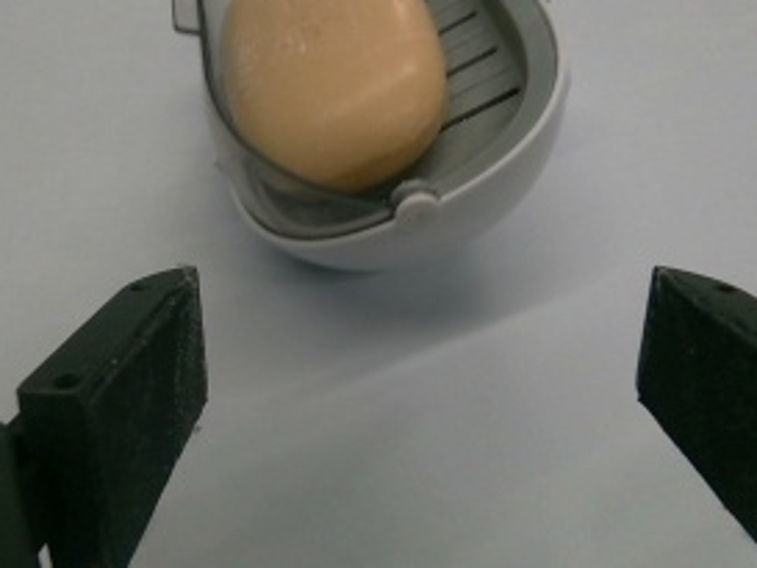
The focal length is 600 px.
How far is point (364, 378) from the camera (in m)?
0.154
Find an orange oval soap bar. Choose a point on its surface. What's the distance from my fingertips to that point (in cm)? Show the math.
Where the fingertips would meet: at (409, 309), depth ≈ 11.4 cm
Orange oval soap bar: at (334, 81), depth ≈ 14.3 cm
Ahead = object depth - fingertip depth = 14.3 - 11.4 = 2.9 cm
Right of the fingertips ≈ -1.5 cm
Down from the fingertips ≈ -5.2 cm
Total distance = √(ahead² + right² + down²) = √(2.9² + (-1.5)² + (-5.2)²) = 6.1 cm
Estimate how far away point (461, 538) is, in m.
0.132
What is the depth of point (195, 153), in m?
0.199
